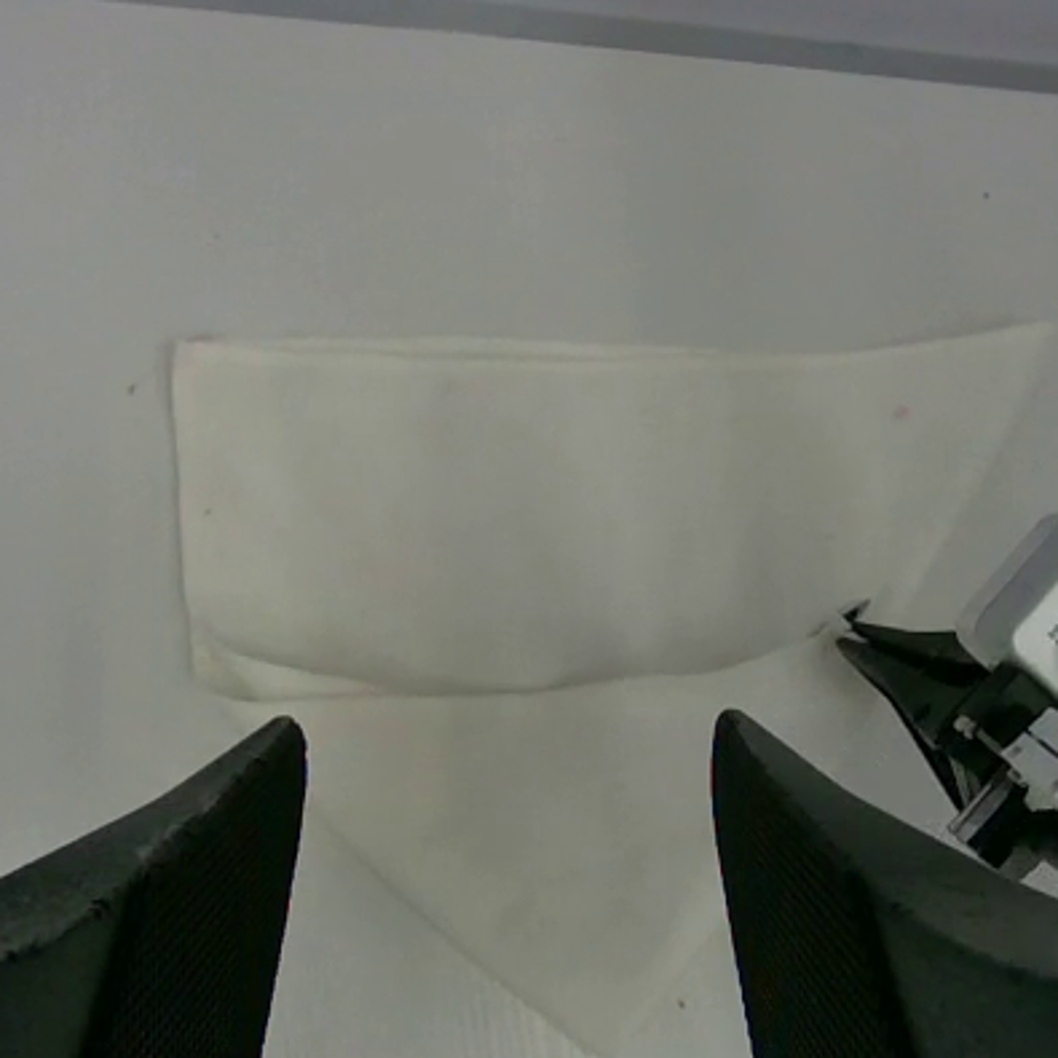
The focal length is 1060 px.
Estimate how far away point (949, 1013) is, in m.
0.068
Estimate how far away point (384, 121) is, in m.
0.525
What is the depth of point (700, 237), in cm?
55.7
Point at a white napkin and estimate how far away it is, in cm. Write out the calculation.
Position in the image: (534, 555)
Endpoints: (610, 349), (623, 1034)
Span in the image = sqrt((623 - 610)**2 + (1034 - 349)**2) = 685 px
Actual span ~ 32.0 cm
Distance from the camera = focal length * actual span / span in the image = 1060 * 32.0 / 685 = 49.5 cm
